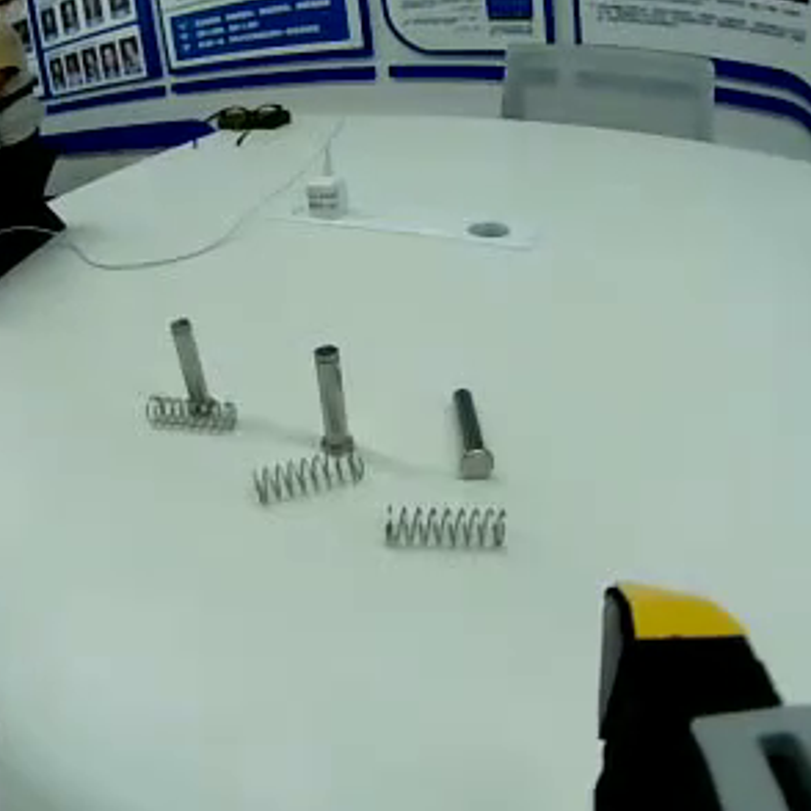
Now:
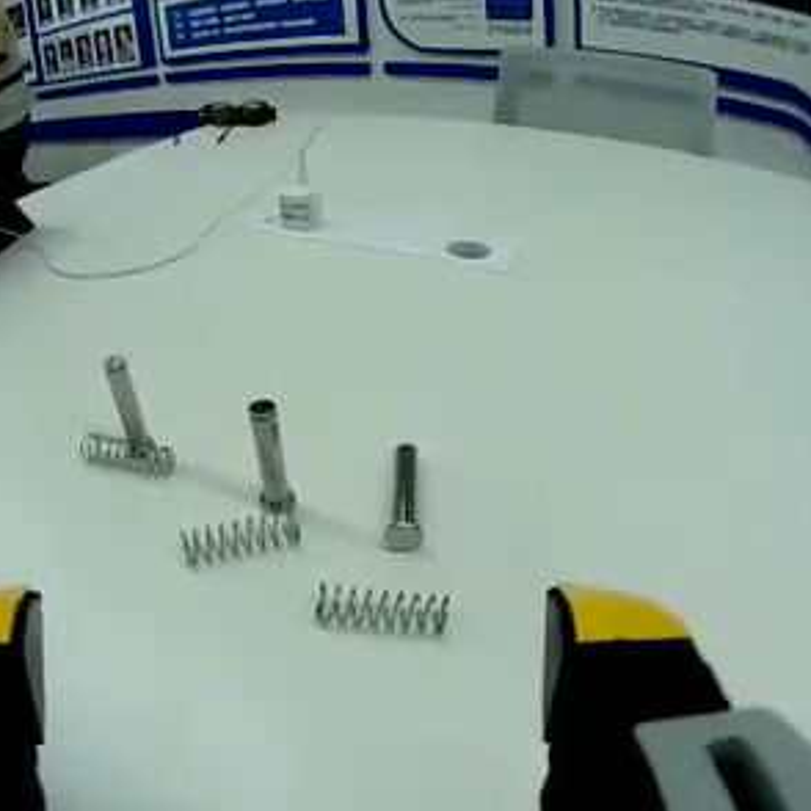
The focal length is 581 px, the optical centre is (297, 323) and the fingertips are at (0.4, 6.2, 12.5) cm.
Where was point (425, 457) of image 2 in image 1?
[472, 404]
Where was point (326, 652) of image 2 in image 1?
[398, 572]
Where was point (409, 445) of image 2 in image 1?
[465, 390]
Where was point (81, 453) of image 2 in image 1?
[144, 414]
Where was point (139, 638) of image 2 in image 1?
[216, 571]
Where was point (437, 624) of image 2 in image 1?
[498, 537]
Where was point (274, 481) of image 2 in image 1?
[336, 425]
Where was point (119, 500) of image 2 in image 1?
[184, 453]
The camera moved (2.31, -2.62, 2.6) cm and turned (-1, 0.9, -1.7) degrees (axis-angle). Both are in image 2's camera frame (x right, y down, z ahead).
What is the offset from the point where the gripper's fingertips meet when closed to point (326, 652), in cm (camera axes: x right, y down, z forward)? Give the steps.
Match in image 1: (398, 572)
Lens distortion: too large to triangulate
Estimated depth ~ 19.3 cm
Right of the camera ~ 1.1 cm
Down from the camera ~ 12.4 cm
From the fingertips = (right, down, depth) - fingertips = (1.1, 12.4, 19.3) - (0.4, 6.2, 12.5) = (0.7, 6.2, 6.8) cm
Between the fingers? no
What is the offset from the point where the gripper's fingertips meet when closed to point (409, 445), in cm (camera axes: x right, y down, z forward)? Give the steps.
Match in image 1: (465, 390)
Lens distortion: small
Corrected for the turn = (465, 390) rotated by (1, -0.9, 1.7) degrees = (453, 384)
Parallax in y = 384 - 445 = -61 px
Pixels from centre = 384 - 323 = 61 px
Depth = (focal length * move down - pixels from centre * move ahead) / parallax = (581 * (-2.62) - 61 * 2.6) / (-61) = (-1522.22 - 158.6) / (-61) = -1680.82 / (-61) = 27.6 cm
Right of the camera ~ 5.4 cm
Down from the camera ~ 6.0 cm
From the fingertips = (right, down, depth) - fingertips = (5.4, 6.0, 27.6) - (0.4, 6.2, 12.5) = (5.0, -0.2, 15.1) cm
Between the fingers? no
